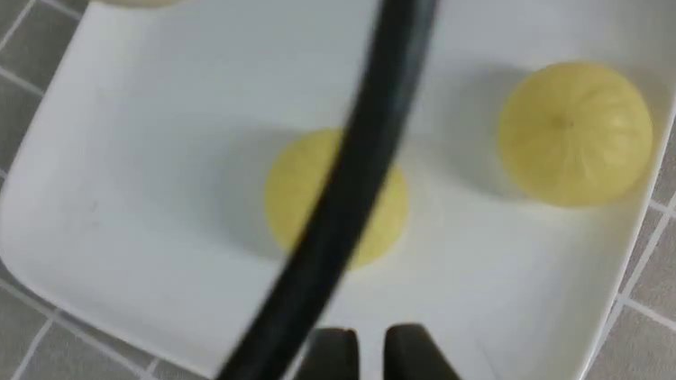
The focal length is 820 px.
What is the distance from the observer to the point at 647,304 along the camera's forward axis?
0.315 metres

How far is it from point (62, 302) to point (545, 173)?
192 millimetres

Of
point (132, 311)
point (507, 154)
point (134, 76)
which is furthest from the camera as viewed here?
point (134, 76)

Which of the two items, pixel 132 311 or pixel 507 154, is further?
pixel 132 311

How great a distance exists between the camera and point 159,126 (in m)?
0.356

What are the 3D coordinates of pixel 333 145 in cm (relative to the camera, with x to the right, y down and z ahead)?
(-0.2, -1.7, 30.6)

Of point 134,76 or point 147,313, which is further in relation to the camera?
point 134,76

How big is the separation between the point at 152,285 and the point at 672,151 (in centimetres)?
21.8

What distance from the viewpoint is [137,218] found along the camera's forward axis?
13.61 inches

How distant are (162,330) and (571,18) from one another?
0.696 ft

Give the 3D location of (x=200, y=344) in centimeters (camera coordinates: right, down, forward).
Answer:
(-5.4, 6.1, 32.4)

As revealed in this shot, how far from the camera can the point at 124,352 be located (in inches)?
13.28

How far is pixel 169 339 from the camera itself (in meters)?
0.325

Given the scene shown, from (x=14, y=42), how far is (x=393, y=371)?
334mm

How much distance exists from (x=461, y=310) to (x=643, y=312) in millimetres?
68

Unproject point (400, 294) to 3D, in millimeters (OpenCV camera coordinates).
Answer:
(25, 42, 324)

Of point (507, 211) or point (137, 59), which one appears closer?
point (507, 211)

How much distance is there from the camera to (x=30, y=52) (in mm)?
381

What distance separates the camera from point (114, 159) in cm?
35.4

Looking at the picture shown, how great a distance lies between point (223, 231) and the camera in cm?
34.0

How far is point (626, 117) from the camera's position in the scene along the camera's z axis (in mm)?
291

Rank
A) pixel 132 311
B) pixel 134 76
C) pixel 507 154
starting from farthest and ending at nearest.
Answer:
pixel 134 76
pixel 132 311
pixel 507 154

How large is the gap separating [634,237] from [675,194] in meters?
0.037
